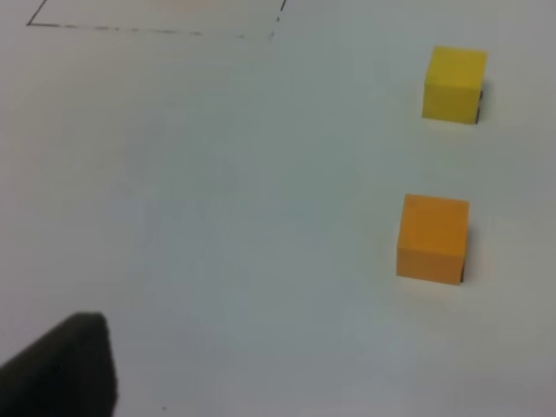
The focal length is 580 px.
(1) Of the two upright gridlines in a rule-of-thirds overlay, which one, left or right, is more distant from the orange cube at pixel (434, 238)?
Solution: left
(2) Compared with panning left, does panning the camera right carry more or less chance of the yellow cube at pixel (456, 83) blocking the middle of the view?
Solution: more
